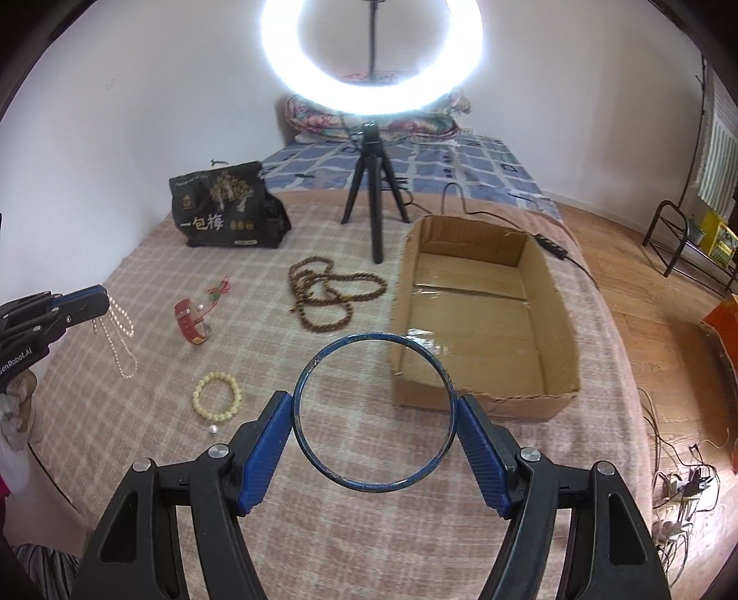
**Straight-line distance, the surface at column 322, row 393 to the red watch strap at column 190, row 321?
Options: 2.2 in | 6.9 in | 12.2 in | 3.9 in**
6.9 in

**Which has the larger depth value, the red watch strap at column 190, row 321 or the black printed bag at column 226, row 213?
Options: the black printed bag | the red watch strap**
the black printed bag

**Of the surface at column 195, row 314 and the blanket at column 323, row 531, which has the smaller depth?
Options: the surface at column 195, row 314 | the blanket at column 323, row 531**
the blanket at column 323, row 531

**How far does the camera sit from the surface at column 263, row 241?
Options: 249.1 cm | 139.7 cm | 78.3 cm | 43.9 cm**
43.9 cm

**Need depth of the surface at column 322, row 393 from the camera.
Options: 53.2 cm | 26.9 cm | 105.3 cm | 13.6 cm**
26.9 cm

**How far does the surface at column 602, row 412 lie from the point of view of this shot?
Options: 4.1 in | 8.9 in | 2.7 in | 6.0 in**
8.9 in

